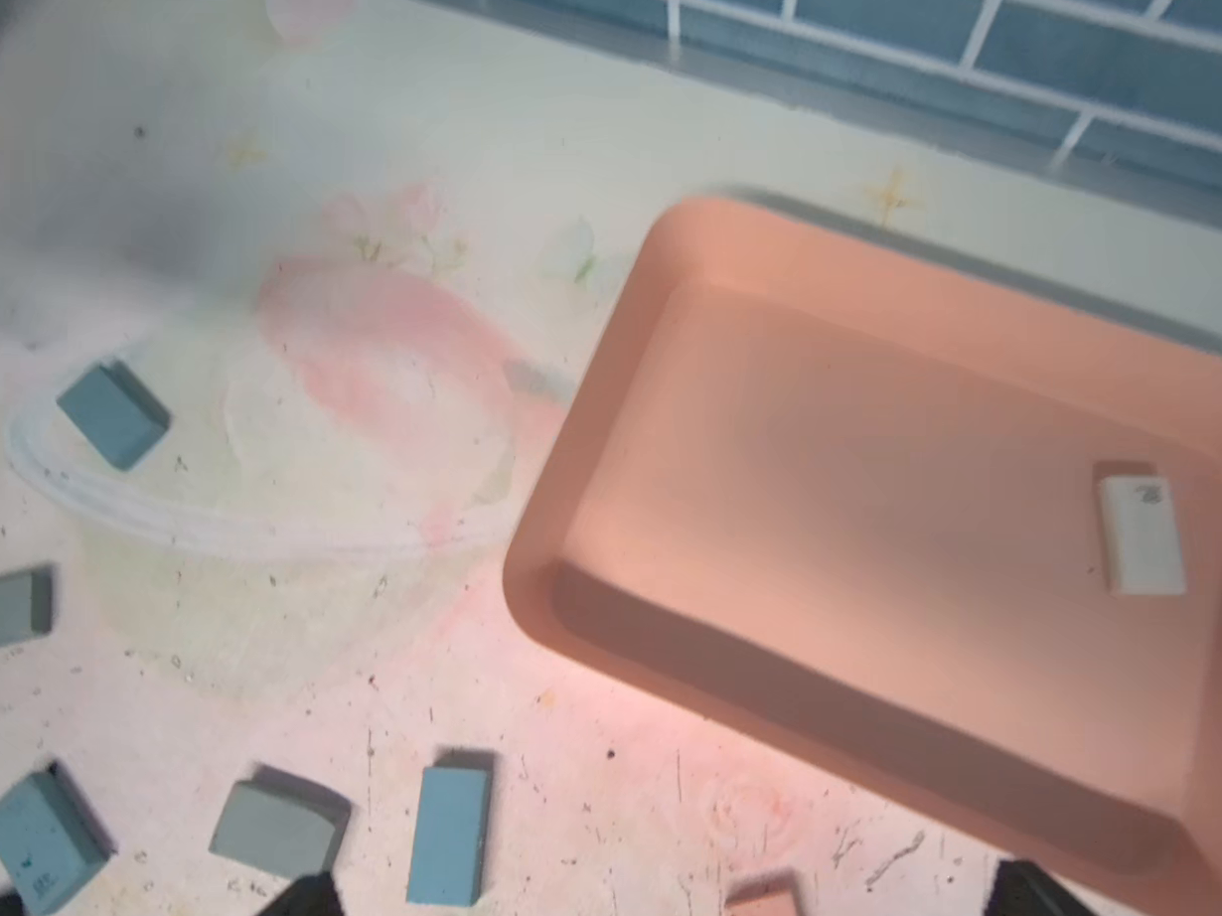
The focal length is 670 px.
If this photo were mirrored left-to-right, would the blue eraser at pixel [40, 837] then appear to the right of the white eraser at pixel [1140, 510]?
Yes

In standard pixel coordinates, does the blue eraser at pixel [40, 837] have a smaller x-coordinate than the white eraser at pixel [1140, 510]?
Yes

